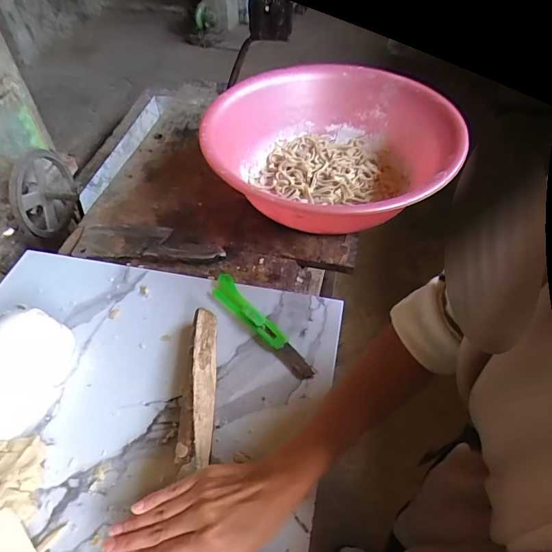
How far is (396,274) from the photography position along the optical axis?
1.715 metres

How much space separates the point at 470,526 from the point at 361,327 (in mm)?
1159

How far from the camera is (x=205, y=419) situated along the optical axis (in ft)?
1.377

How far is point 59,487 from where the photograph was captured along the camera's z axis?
0.408 meters

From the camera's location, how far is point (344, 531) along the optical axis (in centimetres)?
105.8

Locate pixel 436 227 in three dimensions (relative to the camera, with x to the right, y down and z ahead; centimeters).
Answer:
(70.1, -21.4, 171.7)

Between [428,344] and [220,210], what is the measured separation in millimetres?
438

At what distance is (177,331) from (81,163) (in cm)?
225.2

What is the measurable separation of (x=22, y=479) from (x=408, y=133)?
0.770 metres

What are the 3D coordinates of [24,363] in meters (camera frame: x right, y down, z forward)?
(-0.288, 0.100, 0.451)

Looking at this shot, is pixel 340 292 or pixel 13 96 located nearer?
pixel 13 96

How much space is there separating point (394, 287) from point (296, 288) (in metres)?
1.255

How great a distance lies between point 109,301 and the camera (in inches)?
21.72

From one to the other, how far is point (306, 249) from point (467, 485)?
36.5 cm

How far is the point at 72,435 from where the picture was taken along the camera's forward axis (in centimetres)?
43.9

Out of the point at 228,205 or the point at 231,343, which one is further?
the point at 228,205

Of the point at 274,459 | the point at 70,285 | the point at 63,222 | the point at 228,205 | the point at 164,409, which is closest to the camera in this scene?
the point at 274,459

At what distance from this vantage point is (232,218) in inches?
26.61

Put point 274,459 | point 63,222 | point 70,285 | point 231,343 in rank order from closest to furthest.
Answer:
point 274,459
point 231,343
point 70,285
point 63,222

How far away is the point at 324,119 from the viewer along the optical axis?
801 millimetres

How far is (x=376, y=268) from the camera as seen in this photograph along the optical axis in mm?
1617

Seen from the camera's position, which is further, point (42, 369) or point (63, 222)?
point (63, 222)

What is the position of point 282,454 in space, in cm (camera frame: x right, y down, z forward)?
(0.6, 17.0, 37.6)
